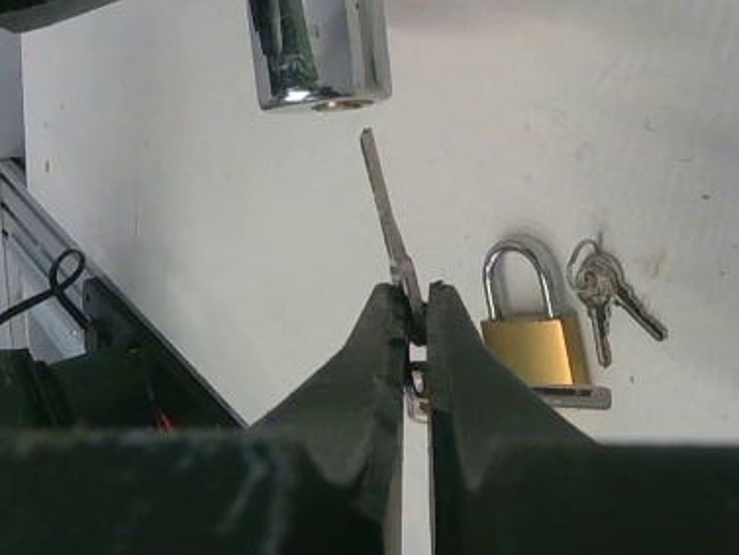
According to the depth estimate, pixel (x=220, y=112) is 397 mm from the camera.
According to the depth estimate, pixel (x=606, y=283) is 237 mm from the camera.
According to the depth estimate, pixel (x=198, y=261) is 452 mm from the camera.
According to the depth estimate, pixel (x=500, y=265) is 273 mm from the camera.
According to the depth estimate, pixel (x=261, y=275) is 401 mm from the camera.
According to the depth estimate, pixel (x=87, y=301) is 588 mm from the camera.
